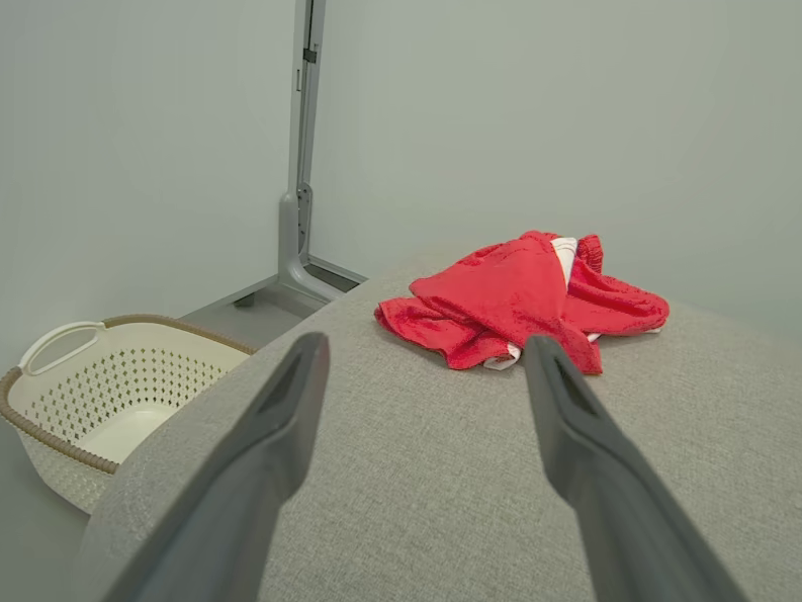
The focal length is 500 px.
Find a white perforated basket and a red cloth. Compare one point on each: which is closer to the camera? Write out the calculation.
White perforated basket: pixel (85, 404), depth ≈ 64.7 cm
Red cloth: pixel (495, 301), depth ≈ 36.5 cm
Compare the depths: 36.5 < 64.7
Answer: red cloth
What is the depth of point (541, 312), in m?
0.35
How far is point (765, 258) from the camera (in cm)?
73.8
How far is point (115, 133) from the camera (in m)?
0.61
